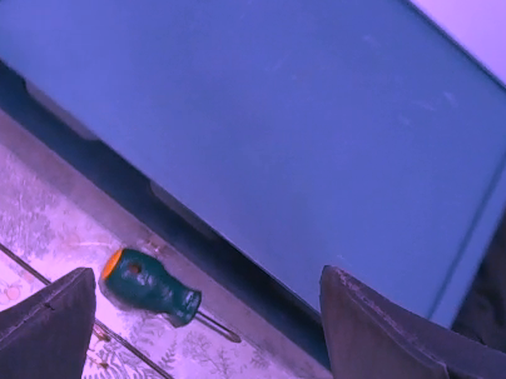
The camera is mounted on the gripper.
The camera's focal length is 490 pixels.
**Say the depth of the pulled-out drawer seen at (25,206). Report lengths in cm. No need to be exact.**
around 38 cm

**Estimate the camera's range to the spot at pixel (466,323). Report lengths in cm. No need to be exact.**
around 47 cm

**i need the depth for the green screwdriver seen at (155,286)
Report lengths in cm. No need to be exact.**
around 29 cm

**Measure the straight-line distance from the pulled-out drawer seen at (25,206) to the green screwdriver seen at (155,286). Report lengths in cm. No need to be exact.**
around 16 cm

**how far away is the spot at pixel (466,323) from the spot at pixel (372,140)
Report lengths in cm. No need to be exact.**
around 25 cm

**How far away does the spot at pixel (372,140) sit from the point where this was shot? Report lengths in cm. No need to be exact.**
around 32 cm

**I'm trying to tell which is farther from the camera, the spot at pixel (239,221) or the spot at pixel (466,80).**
the spot at pixel (466,80)

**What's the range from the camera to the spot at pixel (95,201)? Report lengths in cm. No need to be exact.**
around 36 cm

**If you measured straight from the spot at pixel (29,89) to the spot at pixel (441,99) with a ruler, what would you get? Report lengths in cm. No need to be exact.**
around 28 cm

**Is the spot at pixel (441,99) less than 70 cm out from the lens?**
yes

